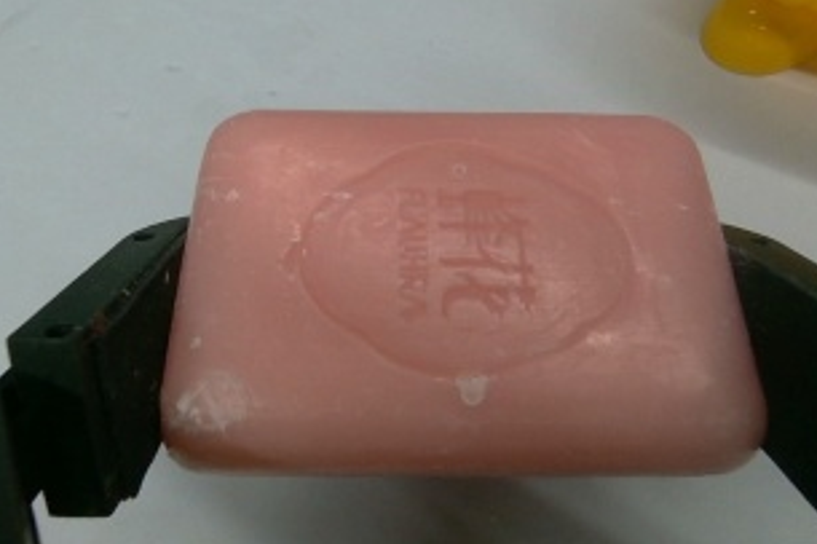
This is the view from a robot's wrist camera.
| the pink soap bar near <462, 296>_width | 5.0 cm |
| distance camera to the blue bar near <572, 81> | not in view |
